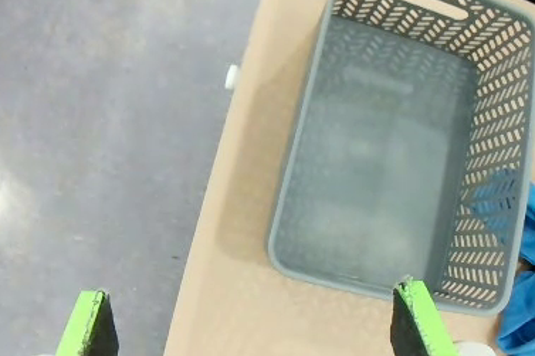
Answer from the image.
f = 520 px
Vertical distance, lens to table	52 cm
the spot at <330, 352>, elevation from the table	0 cm
